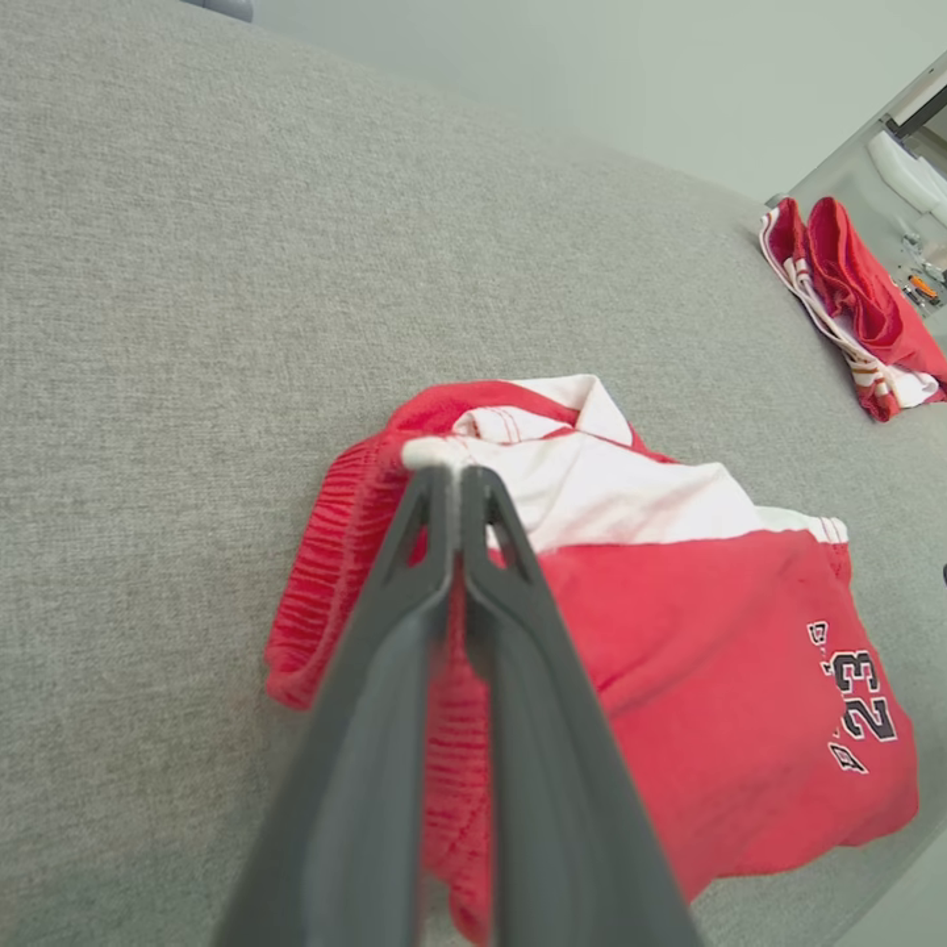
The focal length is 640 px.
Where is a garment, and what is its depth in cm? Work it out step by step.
Location: (833, 274)
Endpoints: (819, 330), (892, 282)
Size in the image = sqrt((892 - 819)^2 + (330 - 282)^2) = 87 px
True size: about 6.8 cm
Distance = focal length * true size / size in the image = 640 * 6.8 / 87 = 50.0 cm
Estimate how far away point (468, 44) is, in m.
0.682
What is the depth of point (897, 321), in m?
0.458
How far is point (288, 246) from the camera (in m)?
0.242
